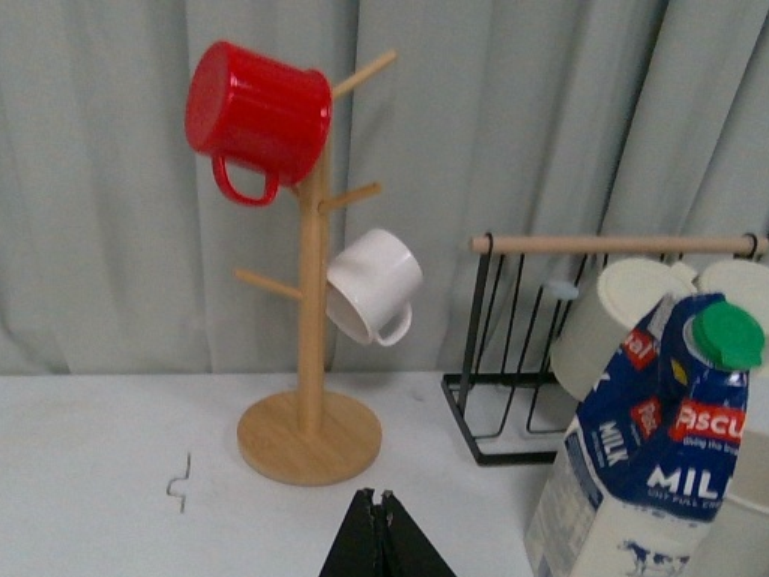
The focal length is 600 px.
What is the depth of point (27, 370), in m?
0.61
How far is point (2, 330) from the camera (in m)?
0.57
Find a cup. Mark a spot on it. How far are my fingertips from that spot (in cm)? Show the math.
Where the fingertips would meet: at (361, 495), depth ≈ 10.2 cm
Cup: at (257, 111), depth ≈ 34.1 cm
Forward = object depth − fingertip depth = 34.1 − 10.2 = 23.9 cm
Right of the fingertips ≈ -3.8 cm
Down from the fingertips ≈ -16.8 cm
Total distance = √(forward² + right² + down²) = √(23.9² + (-3.8)² + (-16.8)²) = 29.5 cm
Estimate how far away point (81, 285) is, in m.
0.54
